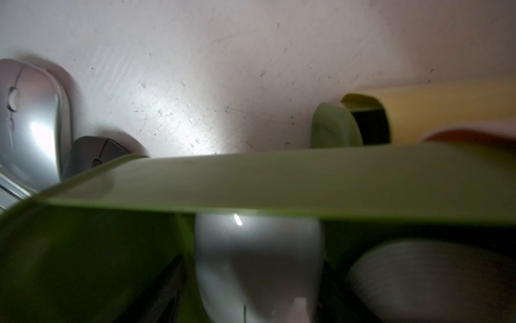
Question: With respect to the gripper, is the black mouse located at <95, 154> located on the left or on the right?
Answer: That's left.

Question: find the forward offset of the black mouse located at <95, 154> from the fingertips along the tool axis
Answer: I'd say 6.9 cm.

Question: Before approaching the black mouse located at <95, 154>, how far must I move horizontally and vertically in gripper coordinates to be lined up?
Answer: It's 12.5 cm left and 2.8 cm up.

